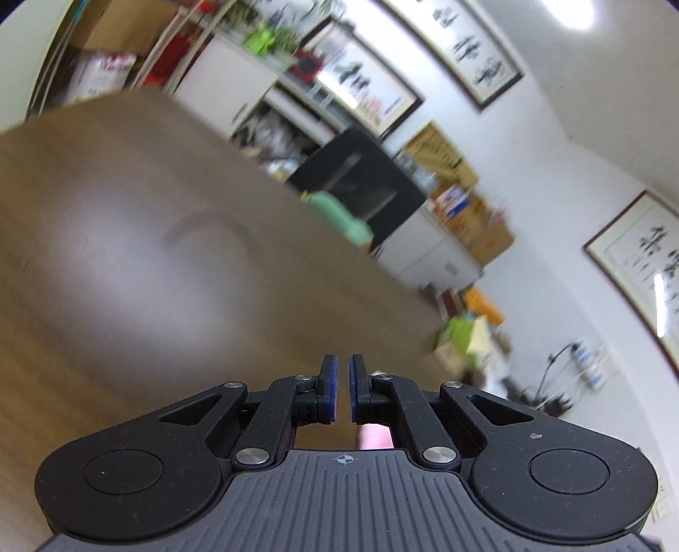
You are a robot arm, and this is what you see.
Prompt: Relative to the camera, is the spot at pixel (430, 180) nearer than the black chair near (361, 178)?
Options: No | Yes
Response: No

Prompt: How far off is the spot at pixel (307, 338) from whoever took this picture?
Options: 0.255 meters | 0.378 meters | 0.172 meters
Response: 0.378 meters

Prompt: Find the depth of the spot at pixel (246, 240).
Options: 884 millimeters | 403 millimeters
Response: 403 millimeters

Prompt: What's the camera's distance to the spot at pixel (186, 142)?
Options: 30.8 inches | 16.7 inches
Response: 16.7 inches

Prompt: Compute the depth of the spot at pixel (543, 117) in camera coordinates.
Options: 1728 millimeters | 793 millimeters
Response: 1728 millimeters

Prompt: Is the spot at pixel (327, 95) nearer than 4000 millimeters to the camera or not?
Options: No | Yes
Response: Yes

